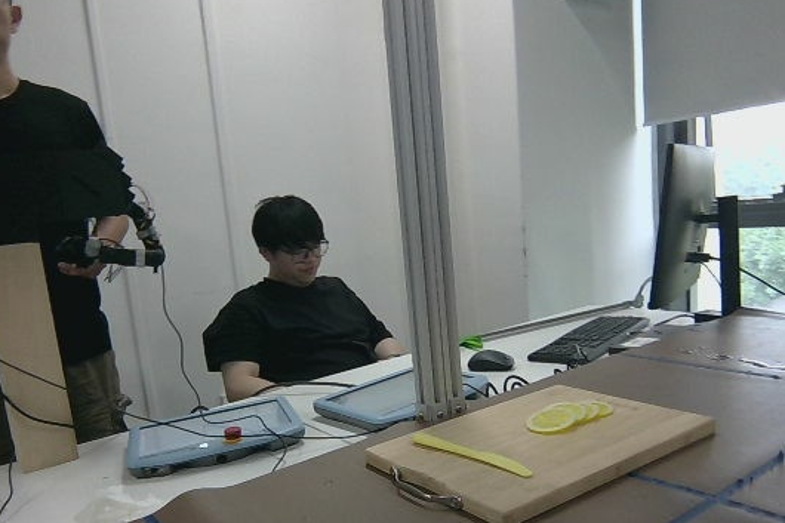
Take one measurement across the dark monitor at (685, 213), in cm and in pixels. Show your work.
True size ≈ 32.0 cm
Edge pixels: (676, 301), (693, 145)
Size in pixels = √((693 - 676)² + (301 - 145)²) = 157 px
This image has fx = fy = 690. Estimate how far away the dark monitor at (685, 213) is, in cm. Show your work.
Depth = focal length · true size / size in pixels = 690 · 32.0 / 157 = 140.6 cm
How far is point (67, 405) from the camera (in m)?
1.249
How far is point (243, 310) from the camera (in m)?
1.988
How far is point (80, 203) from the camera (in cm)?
122.2
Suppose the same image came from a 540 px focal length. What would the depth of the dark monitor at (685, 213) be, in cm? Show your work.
Depth = focal length · true size / size in pixels = 540 · 32.0 / 157 = 110.1 cm
